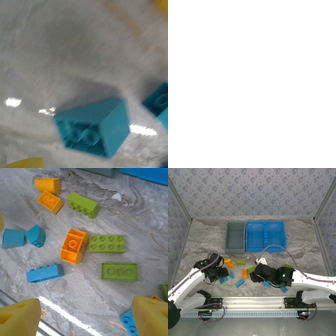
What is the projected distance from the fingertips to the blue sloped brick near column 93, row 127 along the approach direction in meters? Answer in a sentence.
I'd say 0.036 metres.
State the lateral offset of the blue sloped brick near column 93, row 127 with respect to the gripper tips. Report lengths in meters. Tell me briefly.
0.009 metres left or so.
